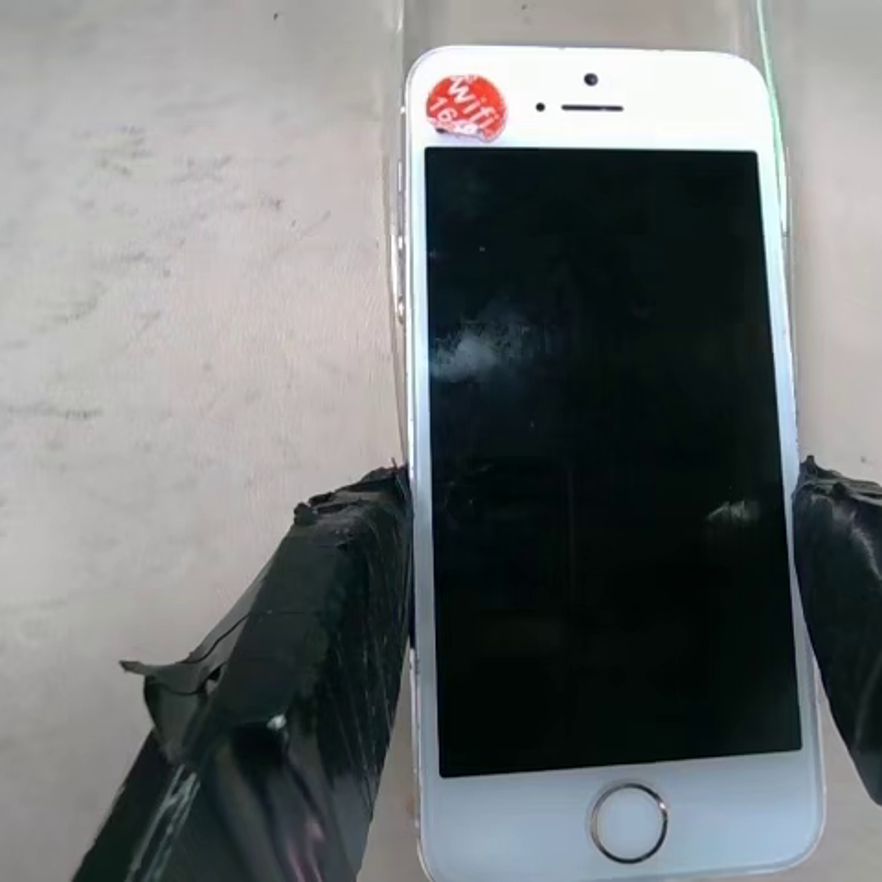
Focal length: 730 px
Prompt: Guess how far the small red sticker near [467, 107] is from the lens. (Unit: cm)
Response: about 10.8 centimetres

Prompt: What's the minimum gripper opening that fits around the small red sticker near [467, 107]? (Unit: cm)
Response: about 1.2 centimetres

